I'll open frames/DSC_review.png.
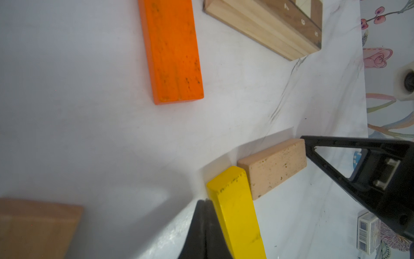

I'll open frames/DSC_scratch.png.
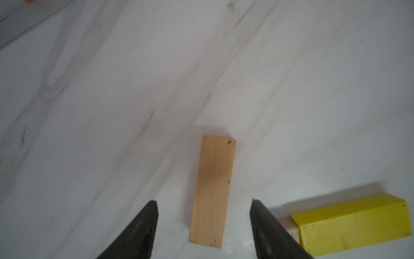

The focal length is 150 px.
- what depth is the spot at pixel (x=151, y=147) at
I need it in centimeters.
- ~13.9 centimetres.
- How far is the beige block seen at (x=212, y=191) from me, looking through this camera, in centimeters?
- ~12.7 centimetres.
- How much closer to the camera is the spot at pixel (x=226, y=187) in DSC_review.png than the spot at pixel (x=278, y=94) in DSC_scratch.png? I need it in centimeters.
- 3.3 centimetres.
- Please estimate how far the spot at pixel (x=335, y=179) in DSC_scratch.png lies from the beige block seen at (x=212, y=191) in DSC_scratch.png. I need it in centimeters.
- ~11.3 centimetres.
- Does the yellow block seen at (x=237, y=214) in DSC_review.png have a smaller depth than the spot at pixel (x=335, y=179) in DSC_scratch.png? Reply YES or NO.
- YES.
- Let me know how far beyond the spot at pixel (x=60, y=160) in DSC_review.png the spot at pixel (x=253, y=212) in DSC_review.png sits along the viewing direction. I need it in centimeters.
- ~4.9 centimetres.
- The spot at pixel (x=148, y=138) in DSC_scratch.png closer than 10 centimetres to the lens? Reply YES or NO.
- NO.
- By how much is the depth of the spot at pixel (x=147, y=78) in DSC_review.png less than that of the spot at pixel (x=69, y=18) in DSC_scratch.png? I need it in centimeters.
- 4.9 centimetres.
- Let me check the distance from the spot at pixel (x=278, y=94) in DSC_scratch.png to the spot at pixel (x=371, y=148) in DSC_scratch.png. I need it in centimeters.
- ~9.5 centimetres.
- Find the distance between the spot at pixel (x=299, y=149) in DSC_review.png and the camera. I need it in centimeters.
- ~15.3 centimetres.
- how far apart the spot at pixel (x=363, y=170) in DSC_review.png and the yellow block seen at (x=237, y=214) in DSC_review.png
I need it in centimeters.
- ~13.8 centimetres.
